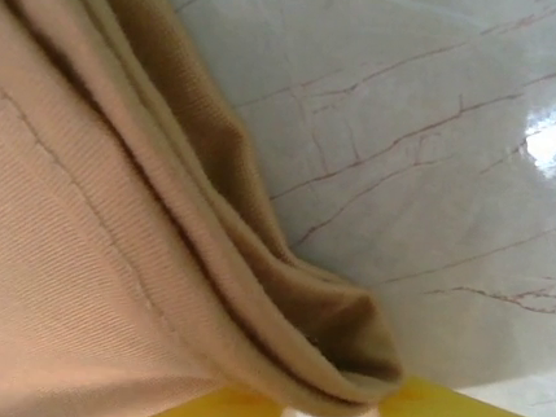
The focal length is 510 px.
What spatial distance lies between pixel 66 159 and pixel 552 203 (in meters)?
0.064

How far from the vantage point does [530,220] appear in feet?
0.225

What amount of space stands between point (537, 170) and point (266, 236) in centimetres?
3.7

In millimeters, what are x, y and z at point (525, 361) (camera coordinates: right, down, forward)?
(43, 26, 84)

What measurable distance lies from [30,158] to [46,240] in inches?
0.52

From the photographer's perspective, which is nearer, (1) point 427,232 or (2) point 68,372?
(1) point 427,232

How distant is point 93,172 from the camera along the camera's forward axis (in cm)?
6.7

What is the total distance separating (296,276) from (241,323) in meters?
0.011

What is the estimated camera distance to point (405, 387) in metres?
0.079

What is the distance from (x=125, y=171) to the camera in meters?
0.066

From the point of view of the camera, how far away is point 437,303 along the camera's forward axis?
0.079 meters

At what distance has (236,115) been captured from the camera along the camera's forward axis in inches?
2.56

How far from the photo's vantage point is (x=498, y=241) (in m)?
0.071

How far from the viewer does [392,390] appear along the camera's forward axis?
7.8cm

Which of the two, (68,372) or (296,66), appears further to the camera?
(68,372)

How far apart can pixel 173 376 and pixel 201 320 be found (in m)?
0.017

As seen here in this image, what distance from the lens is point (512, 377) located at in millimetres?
87

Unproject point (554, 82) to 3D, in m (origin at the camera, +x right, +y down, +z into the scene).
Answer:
(0.033, -0.015, 0.058)

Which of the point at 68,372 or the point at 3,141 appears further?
the point at 68,372

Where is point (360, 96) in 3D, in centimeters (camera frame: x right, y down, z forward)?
(1.0, -1.4, 6.2)
